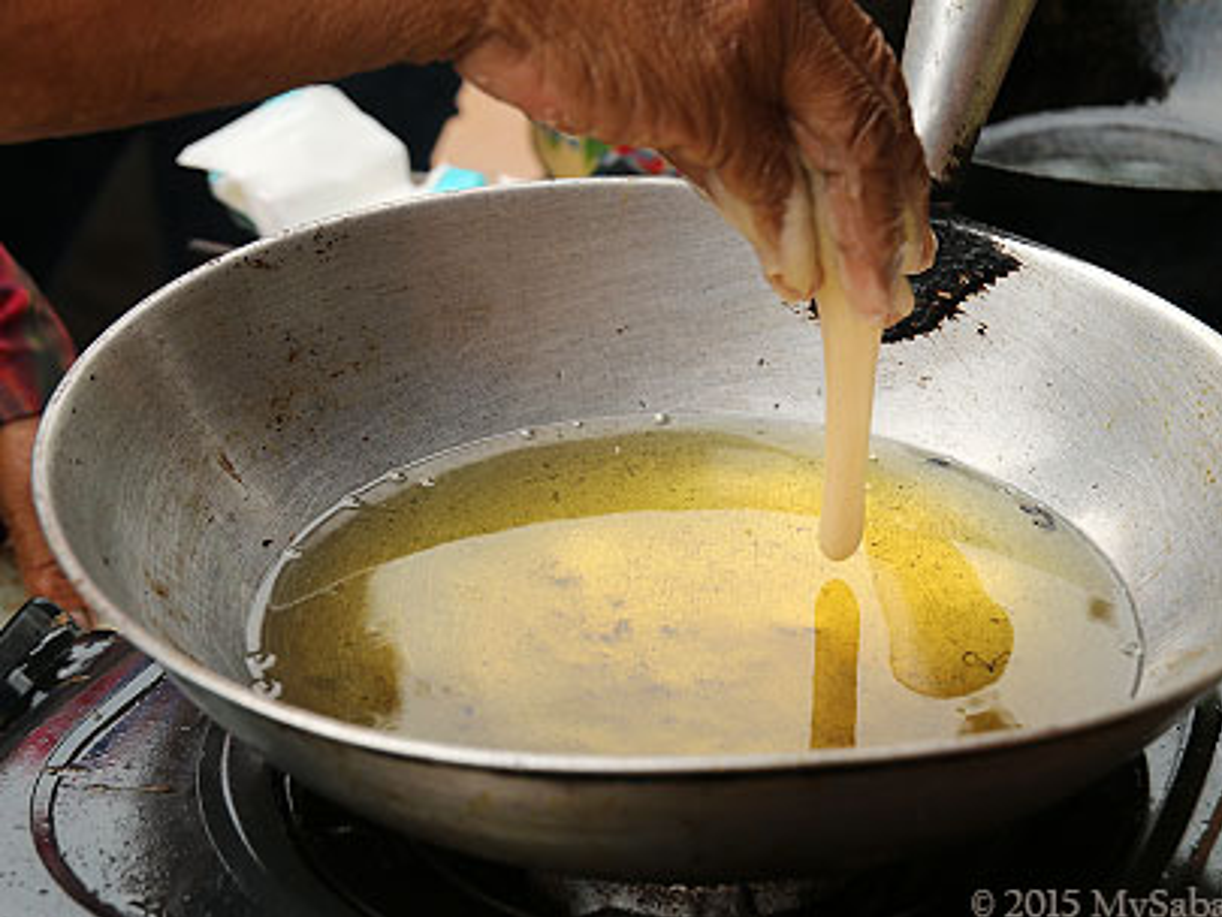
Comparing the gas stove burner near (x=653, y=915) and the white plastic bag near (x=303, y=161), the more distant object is the white plastic bag.
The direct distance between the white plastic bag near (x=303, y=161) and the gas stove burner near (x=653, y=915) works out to 18.0 in.
